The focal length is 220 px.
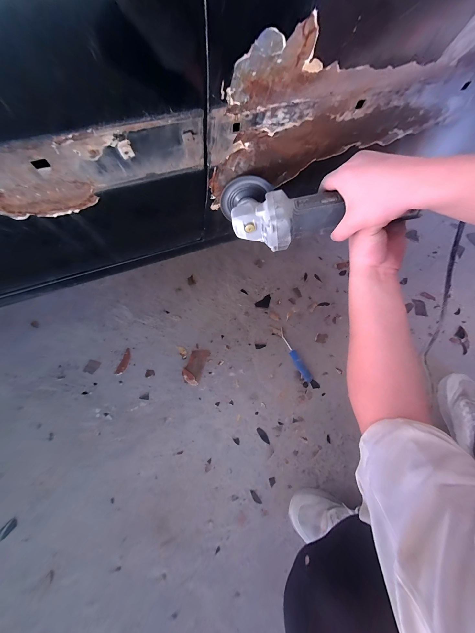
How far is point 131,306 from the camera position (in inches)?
30.02

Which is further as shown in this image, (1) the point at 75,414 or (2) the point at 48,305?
(2) the point at 48,305

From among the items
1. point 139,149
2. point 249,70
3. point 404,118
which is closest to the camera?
point 249,70

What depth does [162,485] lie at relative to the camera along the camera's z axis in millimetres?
584

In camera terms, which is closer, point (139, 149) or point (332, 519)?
point (139, 149)

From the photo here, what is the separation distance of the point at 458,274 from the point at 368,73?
2.794ft

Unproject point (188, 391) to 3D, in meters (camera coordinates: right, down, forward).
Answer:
(-0.149, 0.228, 0.663)

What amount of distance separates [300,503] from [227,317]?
531 mm

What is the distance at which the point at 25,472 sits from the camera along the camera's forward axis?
60.1 cm

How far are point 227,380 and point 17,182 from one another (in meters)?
0.59

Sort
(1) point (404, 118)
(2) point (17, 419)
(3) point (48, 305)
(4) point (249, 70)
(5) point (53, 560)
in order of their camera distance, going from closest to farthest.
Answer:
(4) point (249, 70) < (1) point (404, 118) < (5) point (53, 560) < (2) point (17, 419) < (3) point (48, 305)

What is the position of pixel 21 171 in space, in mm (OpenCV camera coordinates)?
(-239, -161, 243)

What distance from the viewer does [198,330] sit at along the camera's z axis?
730 mm

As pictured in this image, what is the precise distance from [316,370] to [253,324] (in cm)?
24.2

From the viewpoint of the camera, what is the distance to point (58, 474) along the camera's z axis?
600mm

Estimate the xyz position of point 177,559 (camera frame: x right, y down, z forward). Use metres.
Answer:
(-0.143, 0.577, 0.522)

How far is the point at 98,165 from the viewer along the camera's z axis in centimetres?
26.4

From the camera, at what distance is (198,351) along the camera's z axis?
70.2cm

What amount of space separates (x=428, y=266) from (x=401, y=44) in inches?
30.96

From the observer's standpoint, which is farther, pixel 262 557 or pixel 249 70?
pixel 262 557

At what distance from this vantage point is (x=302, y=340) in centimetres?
70.9

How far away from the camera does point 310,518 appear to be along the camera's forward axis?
19.77 inches

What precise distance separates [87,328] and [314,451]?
2.595 ft
